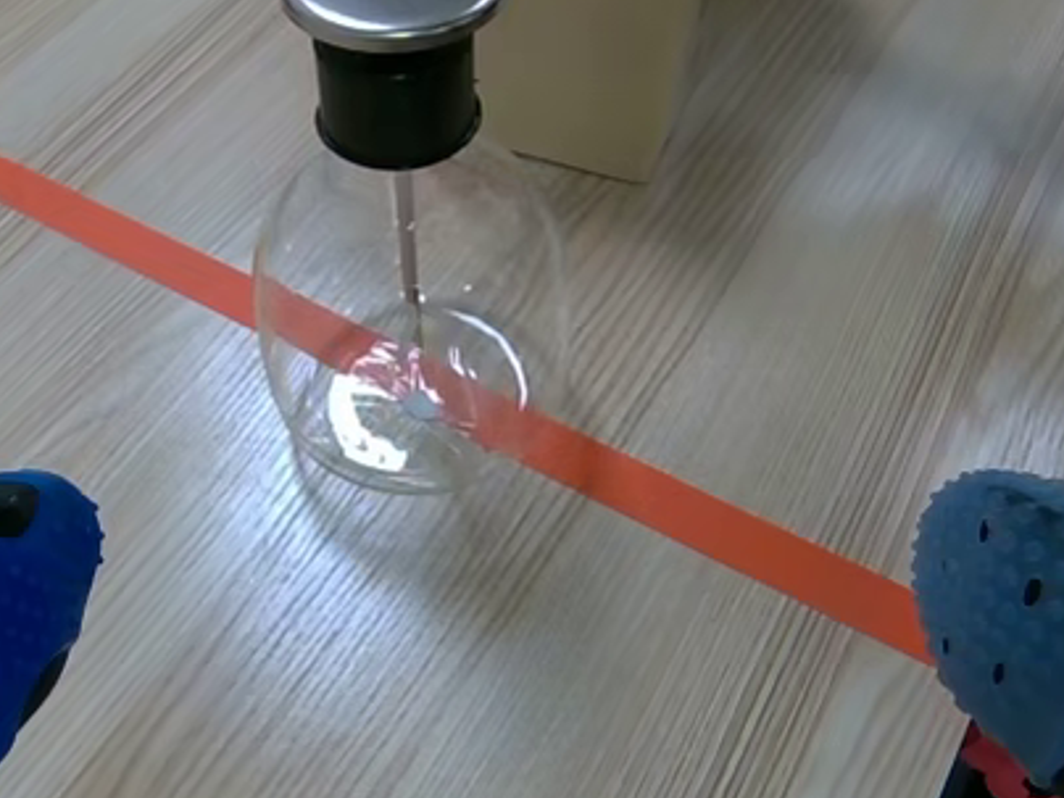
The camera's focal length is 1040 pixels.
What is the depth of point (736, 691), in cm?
29.2
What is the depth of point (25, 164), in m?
0.423
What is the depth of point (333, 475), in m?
0.337
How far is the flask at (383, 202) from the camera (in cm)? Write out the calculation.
Actual size ≈ 7.1 cm
Opposite edges: (274, 209), (536, 194)
Size in pixels = √((536 - 274)² + (209 - 194)²) = 262 px
Distance from the camera = focal length · actual size / size in pixels = 1040 · 7.1 / 262 = 28.2 cm
